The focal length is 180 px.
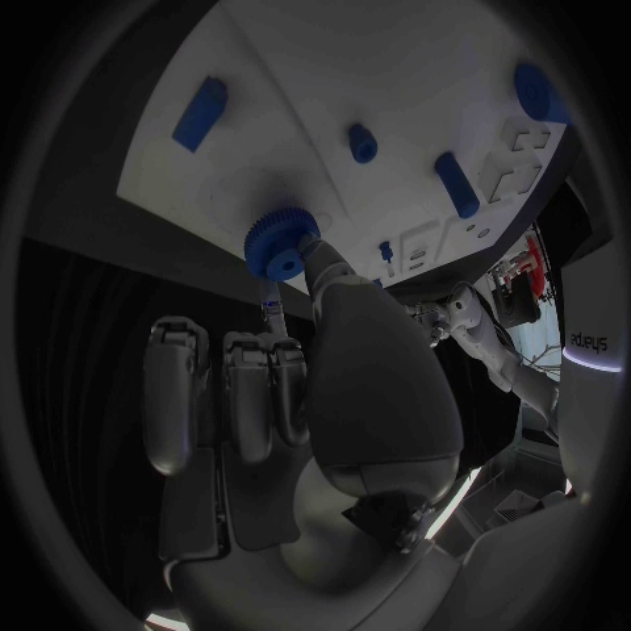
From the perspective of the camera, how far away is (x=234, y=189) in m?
0.105

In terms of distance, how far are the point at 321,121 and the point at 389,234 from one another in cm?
15.1

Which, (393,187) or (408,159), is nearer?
(408,159)

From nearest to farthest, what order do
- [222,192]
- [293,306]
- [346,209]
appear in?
[222,192]
[346,209]
[293,306]

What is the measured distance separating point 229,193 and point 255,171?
24 mm

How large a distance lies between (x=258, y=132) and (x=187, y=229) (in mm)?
93

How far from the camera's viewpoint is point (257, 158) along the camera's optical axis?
3.51 inches

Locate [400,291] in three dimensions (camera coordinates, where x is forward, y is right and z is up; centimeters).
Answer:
(41.5, 22.6, 4.9)

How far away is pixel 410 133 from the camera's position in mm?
71

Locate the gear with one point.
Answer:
[278, 243]

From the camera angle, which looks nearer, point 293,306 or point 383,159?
point 383,159

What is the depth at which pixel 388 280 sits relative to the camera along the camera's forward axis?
1.048 feet

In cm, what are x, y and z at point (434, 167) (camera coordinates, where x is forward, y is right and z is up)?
(9.1, 8.8, 8.4)

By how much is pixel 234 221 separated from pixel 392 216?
0.495 ft

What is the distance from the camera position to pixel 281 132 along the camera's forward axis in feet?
0.257

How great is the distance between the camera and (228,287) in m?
0.236

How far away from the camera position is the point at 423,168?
3.66 inches

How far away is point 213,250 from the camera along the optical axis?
158mm
